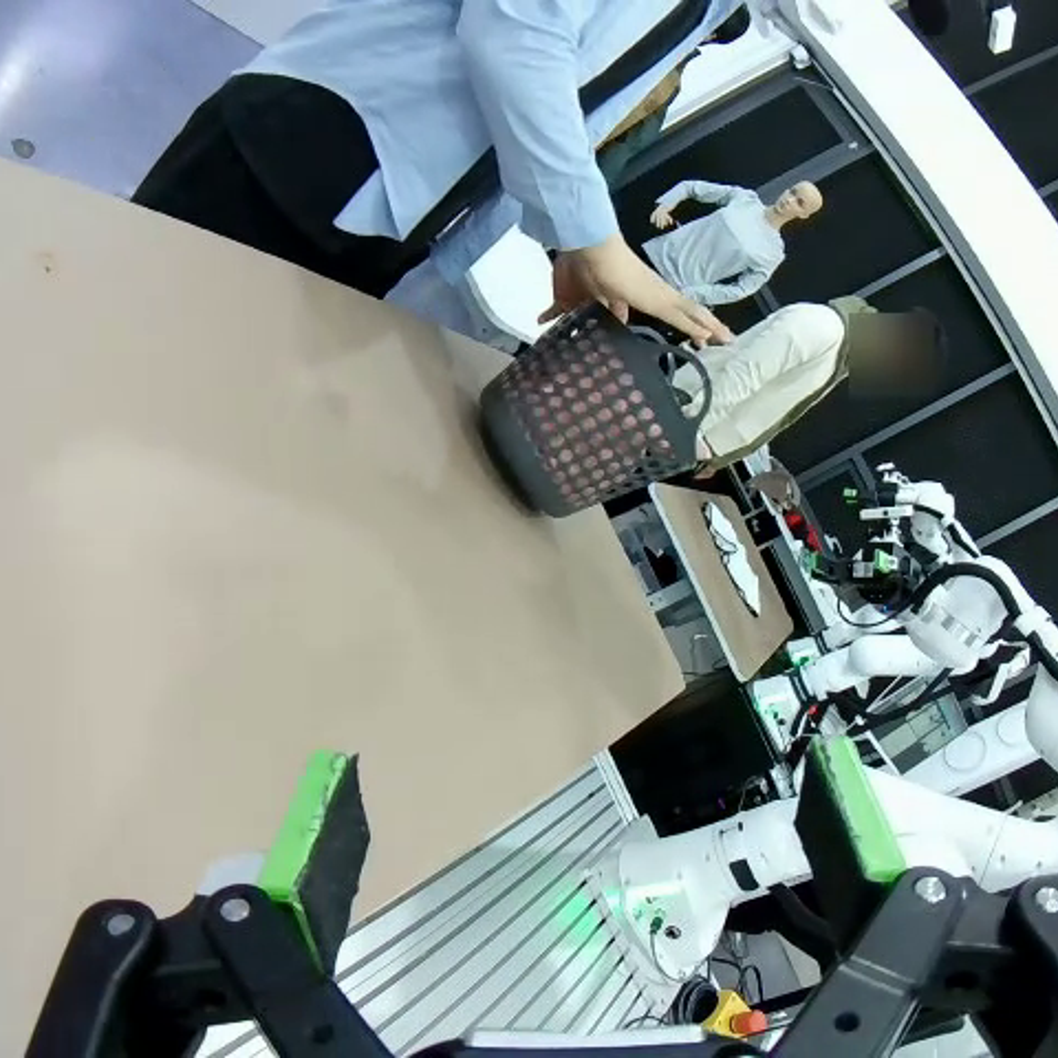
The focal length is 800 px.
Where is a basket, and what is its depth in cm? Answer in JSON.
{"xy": [585, 424], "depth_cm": 90.9}
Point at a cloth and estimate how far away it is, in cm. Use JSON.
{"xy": [717, 258], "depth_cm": 344.4}
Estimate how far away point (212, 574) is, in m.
0.492
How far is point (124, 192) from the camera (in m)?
1.813
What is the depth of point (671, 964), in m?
0.994
